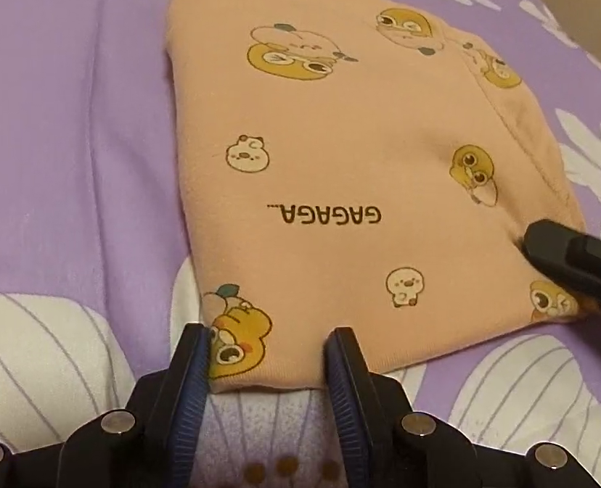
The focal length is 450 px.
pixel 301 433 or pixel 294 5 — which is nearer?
pixel 301 433

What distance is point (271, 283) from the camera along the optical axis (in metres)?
0.13

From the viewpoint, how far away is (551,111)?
0.30 metres

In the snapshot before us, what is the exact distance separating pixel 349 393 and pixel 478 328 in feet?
0.23

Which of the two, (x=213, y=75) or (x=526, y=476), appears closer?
(x=526, y=476)

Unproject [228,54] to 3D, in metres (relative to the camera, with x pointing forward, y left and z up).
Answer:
(0.173, 0.030, 0.079)

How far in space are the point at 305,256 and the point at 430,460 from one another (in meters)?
0.08

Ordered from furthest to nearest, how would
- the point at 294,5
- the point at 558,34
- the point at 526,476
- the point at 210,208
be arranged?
the point at 558,34 > the point at 294,5 > the point at 210,208 > the point at 526,476

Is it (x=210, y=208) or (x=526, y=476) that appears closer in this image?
(x=526, y=476)

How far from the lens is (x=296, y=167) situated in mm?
149

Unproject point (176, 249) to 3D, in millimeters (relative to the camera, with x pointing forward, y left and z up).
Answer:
(131, 38, -2)

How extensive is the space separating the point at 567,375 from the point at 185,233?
153 millimetres

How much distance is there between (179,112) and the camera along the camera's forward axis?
15.6 centimetres

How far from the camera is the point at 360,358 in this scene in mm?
104

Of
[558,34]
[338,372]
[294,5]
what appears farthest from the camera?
[558,34]

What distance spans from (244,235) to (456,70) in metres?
0.15

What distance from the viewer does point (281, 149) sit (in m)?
0.15

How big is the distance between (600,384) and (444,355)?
0.08 metres

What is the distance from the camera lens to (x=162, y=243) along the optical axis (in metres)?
0.13

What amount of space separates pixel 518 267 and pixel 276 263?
0.10 m

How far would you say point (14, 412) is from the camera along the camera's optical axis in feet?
0.29

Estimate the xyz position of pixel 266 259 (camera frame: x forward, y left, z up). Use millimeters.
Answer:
(130, 10, -5)

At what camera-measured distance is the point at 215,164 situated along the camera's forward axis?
0.14 m
